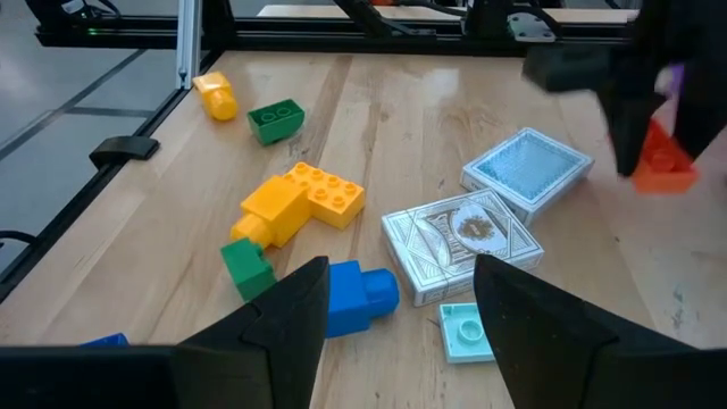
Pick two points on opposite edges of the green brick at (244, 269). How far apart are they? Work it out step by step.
Real size ≈ 2.2 cm
Edges: (232, 276), (266, 259)
Size in pixels = √((266 - 232)² + (276 - 259)²) = 38 px
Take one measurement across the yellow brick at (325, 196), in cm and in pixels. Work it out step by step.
Real size ≈ 6.2 cm
Edges: (286, 180), (359, 211)
Size in pixels = √((359 - 286)² + (211 - 180)²) = 79 px
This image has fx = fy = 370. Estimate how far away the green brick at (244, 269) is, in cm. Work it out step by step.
Distance = focal length · real size / size in pixels = 370 · 2.2 / 38 = 21.4 cm
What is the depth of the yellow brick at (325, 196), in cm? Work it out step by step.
Distance = focal length · real size / size in pixels = 370 · 6.2 / 79 = 29.0 cm
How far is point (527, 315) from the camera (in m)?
0.076
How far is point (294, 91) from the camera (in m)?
0.427
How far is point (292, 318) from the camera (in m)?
0.069
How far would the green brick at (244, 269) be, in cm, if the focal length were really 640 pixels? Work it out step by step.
Distance = focal length · real size / size in pixels = 640 · 2.2 / 38 = 37.1 cm
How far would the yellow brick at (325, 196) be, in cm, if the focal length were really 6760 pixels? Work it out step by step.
Distance = focal length · real size / size in pixels = 6760 · 6.2 / 79 = 530.5 cm
